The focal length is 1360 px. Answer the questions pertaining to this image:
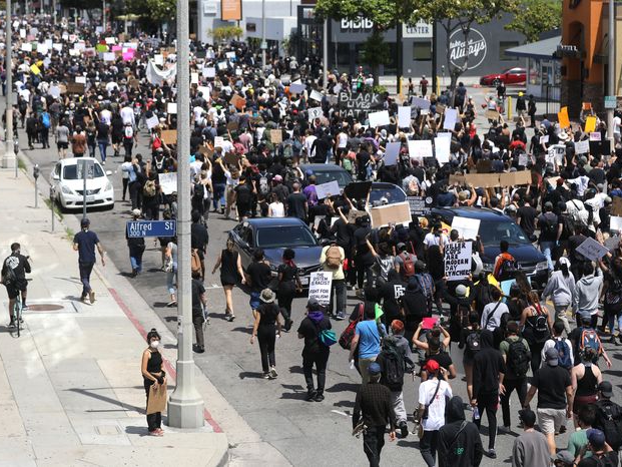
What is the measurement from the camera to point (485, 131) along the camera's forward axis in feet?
174

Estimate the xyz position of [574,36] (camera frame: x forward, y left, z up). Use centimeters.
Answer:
(5633, -1092, 816)

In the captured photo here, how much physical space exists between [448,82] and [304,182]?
148ft

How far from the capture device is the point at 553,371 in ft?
52.0

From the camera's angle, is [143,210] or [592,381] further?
[143,210]

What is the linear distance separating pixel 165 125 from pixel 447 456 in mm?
33272

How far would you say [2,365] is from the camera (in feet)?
68.6

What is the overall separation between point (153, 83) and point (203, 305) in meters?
38.4

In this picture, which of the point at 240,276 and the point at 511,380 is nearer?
the point at 511,380

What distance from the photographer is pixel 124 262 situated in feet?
98.0

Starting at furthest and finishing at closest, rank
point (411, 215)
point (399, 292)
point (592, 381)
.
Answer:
point (411, 215)
point (399, 292)
point (592, 381)

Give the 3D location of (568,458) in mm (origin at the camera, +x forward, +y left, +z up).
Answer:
(12682, -2402, -2098)

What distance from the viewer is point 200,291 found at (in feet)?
70.1

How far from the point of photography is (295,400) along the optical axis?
1916 cm

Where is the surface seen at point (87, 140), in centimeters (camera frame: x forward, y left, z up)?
(4347, 715, 297)

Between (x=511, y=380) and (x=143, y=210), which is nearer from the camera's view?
(x=511, y=380)

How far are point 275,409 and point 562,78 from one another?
41417 millimetres

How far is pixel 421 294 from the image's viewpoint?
65.3 ft

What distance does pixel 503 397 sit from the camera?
17182 millimetres

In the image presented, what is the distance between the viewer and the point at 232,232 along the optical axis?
27.7m

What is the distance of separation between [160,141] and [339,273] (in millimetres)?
17081

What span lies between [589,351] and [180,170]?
229 inches

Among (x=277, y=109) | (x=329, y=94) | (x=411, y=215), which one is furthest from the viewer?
(x=329, y=94)
